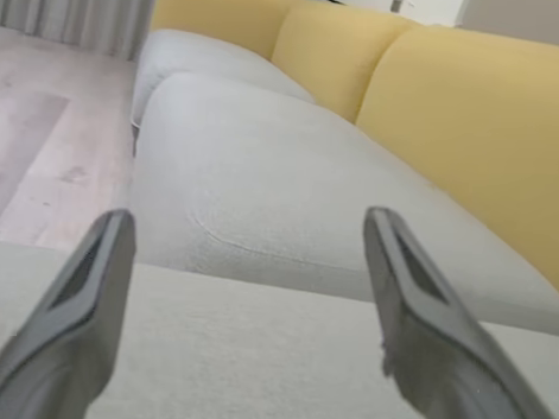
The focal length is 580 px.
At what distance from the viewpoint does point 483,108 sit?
118.2 centimetres

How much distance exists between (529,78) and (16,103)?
1.653 meters

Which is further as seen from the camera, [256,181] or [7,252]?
[256,181]

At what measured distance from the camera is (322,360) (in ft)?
1.263

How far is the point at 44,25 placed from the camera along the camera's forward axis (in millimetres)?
3322

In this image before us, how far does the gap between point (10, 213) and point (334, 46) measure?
1.253 metres

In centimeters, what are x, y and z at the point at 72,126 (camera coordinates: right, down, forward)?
(-70.1, -28.2, 192.4)

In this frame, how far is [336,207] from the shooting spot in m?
0.777

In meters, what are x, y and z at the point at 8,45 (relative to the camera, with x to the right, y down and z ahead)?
(-1.381, -0.837, 2.845)

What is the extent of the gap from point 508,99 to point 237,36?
1863 mm

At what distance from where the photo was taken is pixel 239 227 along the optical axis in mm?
672

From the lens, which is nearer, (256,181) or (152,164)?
(256,181)

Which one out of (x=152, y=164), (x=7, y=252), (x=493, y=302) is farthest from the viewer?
(x=152, y=164)

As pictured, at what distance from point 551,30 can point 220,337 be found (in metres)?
1.471

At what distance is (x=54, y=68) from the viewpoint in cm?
265.1

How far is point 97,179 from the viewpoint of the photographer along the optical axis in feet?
5.155

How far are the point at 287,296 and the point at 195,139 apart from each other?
1.738ft

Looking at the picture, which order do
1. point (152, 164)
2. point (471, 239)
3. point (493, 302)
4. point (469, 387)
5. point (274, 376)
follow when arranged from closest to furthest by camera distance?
point (469, 387) → point (274, 376) → point (493, 302) → point (471, 239) → point (152, 164)

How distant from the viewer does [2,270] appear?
1.219 ft

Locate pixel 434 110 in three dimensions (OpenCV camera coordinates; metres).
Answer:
(0.359, -0.228, 1.354)

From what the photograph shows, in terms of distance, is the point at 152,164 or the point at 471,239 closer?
the point at 471,239

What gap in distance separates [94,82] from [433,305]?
8.995ft

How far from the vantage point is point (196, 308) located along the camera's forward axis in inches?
15.88
